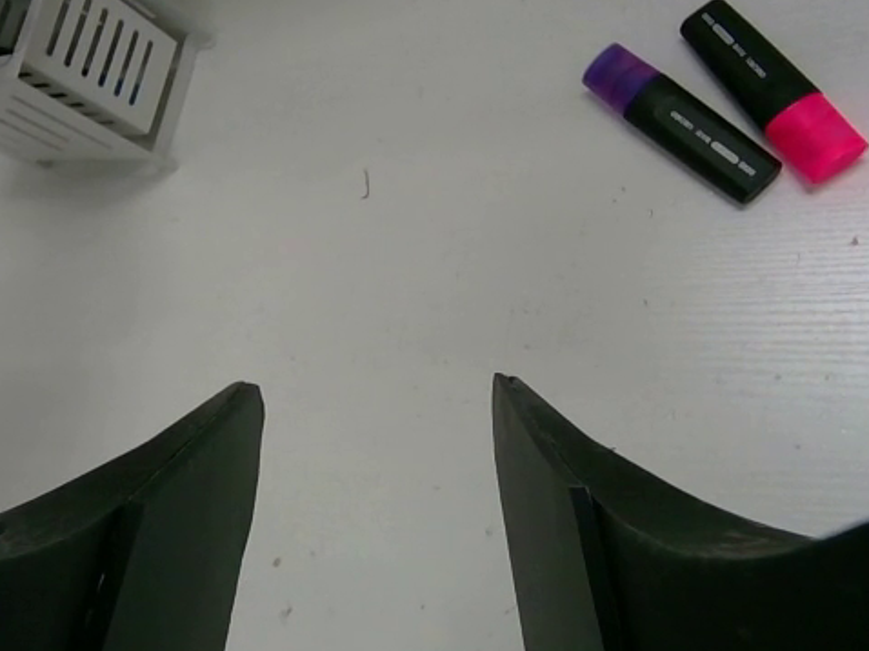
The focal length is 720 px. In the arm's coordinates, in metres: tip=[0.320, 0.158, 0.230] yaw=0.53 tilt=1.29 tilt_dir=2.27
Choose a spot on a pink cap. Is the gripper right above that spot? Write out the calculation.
Pink cap: at (817, 140)
Going straight down, the gripper lands at: (630, 488)
Offset right in the image ≈ 0.099 m
Offset up in the image ≈ 0.133 m
Image right, in the arm's axes = (cos(yaw), sin(yaw)) = (cos(0.53), sin(0.53)) = (0.863, 0.506)
Image up, in the arm's axes = (-sin(yaw), cos(yaw)) = (-0.506, 0.863)
Move = offset right × image right + offset up × image up = 0.099 × (0.863, 0.506) + 0.133 × (-0.506, 0.863) = (0.018, 0.165) m
New position = tip + move = (0.320, 0.158) + (0.018, 0.165) = (0.338, 0.323) m
Distance to move = √(0.018² + 0.165²) = 0.166 m
Lined up (within 0.02 m)? 0.166 ≥ 0.02, so no
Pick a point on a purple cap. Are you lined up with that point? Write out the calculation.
Purple cap: at (619, 73)
Going straight down, the gripper lands at: (630, 488)
Offset right in the image ≈ 0.025 m
Offset up in the image ≈ 0.194 m
Image right, in the arm's axes = (cos(yaw), sin(yaw)) = (cos(0.53), sin(0.53)) = (0.863, 0.506)
Image up, in the arm's axes = (-sin(yaw), cos(yaw)) = (-0.506, 0.863)
Move = offset right × image right + offset up × image up = 0.025 × (0.863, 0.506) + 0.194 × (-0.506, 0.863) = (-0.077, 0.180) m
New position = tip + move = (0.320, 0.158) + (-0.077, 0.180) = (0.243, 0.338) m
Distance to move = √((-0.077)² + 0.180²) = 0.196 m
Lined up (within 0.02 m)? 0.196 ≥ 0.02, so no
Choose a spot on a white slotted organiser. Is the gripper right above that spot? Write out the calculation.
White slotted organiser: at (68, 68)
Going straight down, the gripper lands at: (630, 488)
Offset right in the image ≈ -0.288 m
Offset up in the image ≈ 0.265 m
Image right, in the arm's axes = (cos(yaw), sin(yaw)) = (cos(0.53), sin(0.53)) = (0.863, 0.506)
Image up, in the arm's axes = (-sin(yaw), cos(yaw)) = (-0.506, 0.863)
Move = offset right × image right + offset up × image up = -0.288 × (0.863, 0.506) + 0.265 × (-0.506, 0.863) = (-0.383, 0.083) m
New position = tip + move = (0.320, 0.158) + (-0.383, 0.083) = (-0.063, 0.241) m
Distance to move = √((-0.383)² + 0.083²) = 0.392 m
Lined up (within 0.02 m)? 0.392 ≥ 0.02, so no
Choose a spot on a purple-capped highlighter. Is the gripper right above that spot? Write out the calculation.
Purple-capped highlighter: at (646, 97)
Going straight down, the gripper lands at: (630, 488)
Offset right in the image ≈ 0.035 m
Offset up in the image ≈ 0.177 m
Image right, in the arm's axes = (cos(yaw), sin(yaw)) = (cos(0.53), sin(0.53)) = (0.863, 0.506)
Image up, in the arm's axes = (-sin(yaw), cos(yaw)) = (-0.506, 0.863)
Move = offset right × image right + offset up × image up = 0.035 × (0.863, 0.506) + 0.177 × (-0.506, 0.863) = (-0.059, 0.170) m
New position = tip + move = (0.320, 0.158) + (-0.059, 0.170) = (0.261, 0.328) m
Distance to move = √((-0.059)² + 0.170²) = 0.180 m
Lined up (within 0.02 m)? 0.180 ≥ 0.02, so no
